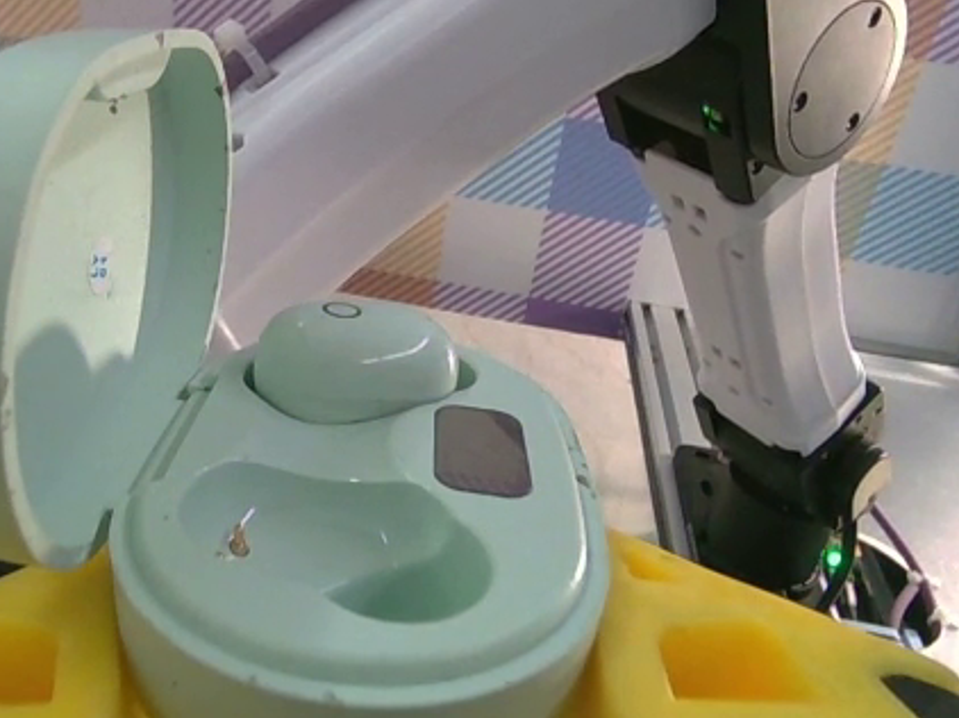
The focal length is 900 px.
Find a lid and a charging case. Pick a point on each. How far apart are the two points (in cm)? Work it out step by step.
Lid: pixel (57, 257), depth ≈ 7.8 cm
Charging case: pixel (87, 414), depth ≈ 8.3 cm
Gap across the image ≈ 1.5 cm
Depth gap = 8.3 − 7.8 = 0.5 cm
Total distance = √(gap across the image² + depth gap²) = √(1.5² + 0.5²) = 1.6 cm
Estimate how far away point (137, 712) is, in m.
0.066
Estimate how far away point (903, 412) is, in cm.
70.1
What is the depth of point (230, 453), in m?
0.078
